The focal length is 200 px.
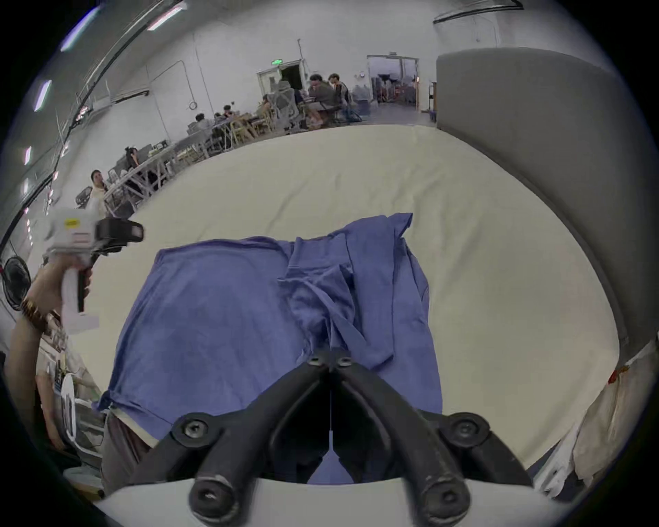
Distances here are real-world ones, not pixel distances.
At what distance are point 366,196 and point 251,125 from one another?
17.648ft

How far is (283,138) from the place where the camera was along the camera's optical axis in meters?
1.038

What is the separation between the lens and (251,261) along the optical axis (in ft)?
1.037

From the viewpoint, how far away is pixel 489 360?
0.506 feet

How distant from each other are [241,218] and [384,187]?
0.345m

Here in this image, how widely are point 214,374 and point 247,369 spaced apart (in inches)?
1.92

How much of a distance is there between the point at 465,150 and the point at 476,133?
136 millimetres

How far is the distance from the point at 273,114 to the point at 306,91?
1794 millimetres

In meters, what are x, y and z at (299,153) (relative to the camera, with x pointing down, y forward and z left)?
(-0.460, 0.724, 0.125)

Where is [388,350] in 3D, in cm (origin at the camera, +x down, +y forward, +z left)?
(9.1, 18.4, -6.1)

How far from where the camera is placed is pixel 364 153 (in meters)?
0.610

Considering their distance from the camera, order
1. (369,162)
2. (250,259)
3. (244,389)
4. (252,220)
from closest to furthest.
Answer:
(244,389)
(250,259)
(252,220)
(369,162)

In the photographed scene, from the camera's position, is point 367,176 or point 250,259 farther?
point 367,176

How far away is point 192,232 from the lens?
0.434 meters

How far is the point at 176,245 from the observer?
15.98 inches

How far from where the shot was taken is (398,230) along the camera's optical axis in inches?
10.75

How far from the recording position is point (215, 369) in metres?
0.191

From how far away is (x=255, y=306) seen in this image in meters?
0.253

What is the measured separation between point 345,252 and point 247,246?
7.50 inches

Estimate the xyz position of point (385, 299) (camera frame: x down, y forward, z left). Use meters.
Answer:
(0.043, 0.225, -0.067)

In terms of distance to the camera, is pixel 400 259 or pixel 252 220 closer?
pixel 400 259

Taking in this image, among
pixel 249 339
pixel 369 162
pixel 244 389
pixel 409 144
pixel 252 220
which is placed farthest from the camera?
pixel 409 144

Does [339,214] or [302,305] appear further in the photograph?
[339,214]
